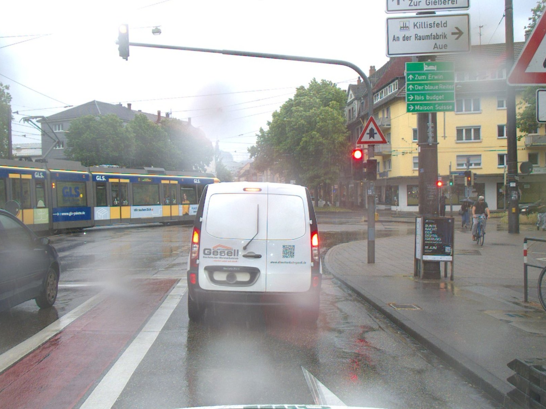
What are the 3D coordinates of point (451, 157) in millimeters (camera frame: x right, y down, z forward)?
(3741, -948, 11657)

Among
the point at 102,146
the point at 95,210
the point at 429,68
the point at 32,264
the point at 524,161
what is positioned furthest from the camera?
the point at 102,146

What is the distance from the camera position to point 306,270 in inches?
271

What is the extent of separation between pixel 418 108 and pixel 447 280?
3447mm

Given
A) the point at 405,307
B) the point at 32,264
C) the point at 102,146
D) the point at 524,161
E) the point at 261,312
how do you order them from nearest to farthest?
the point at 261,312, the point at 32,264, the point at 405,307, the point at 524,161, the point at 102,146

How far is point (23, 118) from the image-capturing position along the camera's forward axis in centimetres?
2638

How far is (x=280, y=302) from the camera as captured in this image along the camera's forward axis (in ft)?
22.3

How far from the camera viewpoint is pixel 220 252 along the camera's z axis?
6.84m

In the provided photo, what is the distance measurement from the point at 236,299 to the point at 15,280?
2.73 meters

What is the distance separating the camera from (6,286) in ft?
20.5

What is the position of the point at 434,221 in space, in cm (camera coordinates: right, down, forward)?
(340, 34, 1168)

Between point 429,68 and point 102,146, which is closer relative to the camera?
point 429,68

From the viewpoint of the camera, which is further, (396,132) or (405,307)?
(396,132)

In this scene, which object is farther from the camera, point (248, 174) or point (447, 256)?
point (447, 256)

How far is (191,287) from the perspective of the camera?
6.75m

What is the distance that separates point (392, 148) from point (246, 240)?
6.05 meters

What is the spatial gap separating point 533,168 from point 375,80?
157 ft

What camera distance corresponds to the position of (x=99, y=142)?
74899 mm

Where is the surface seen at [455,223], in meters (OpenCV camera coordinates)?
(3.84, 0.39, 11.68)

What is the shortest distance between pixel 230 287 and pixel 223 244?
0.52 meters

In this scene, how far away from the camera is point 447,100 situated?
11.4 m

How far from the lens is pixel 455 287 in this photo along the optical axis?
38.4ft

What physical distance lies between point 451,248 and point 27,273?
8339mm
